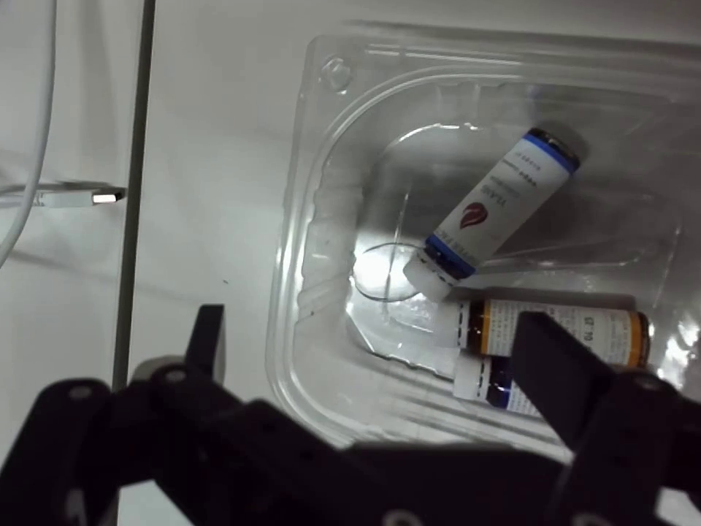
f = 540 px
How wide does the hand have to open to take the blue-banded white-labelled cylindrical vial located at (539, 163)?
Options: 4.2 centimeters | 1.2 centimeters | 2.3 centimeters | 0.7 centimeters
2.3 centimeters
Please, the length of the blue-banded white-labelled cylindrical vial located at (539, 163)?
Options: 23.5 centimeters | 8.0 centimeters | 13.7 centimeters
8.0 centimeters
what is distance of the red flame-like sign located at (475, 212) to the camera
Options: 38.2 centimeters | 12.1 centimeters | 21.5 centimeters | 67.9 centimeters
21.5 centimeters
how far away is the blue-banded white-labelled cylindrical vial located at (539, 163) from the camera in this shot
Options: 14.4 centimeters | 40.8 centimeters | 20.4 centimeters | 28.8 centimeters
20.4 centimeters
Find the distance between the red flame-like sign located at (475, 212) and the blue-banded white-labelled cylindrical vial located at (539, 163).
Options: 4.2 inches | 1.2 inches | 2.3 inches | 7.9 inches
1.2 inches
